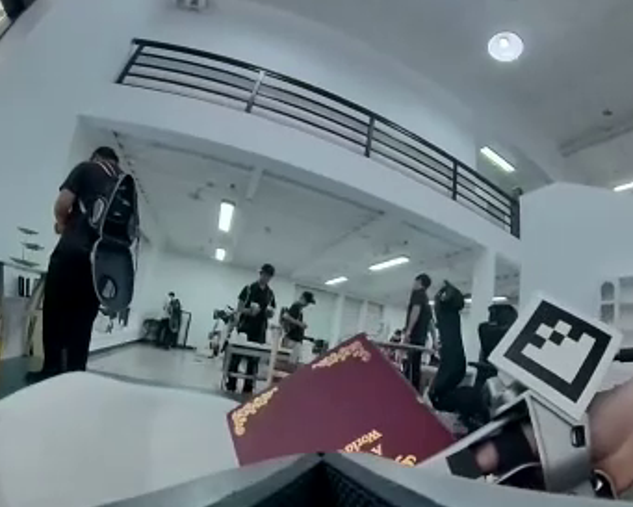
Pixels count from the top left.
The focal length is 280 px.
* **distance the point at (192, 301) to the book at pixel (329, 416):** 7.44 meters
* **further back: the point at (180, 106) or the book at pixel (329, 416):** the point at (180, 106)
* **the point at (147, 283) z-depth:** 6.50 meters
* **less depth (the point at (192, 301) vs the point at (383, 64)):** the point at (383, 64)
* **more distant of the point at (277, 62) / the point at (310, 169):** the point at (277, 62)
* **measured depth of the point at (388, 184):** 3.50 meters
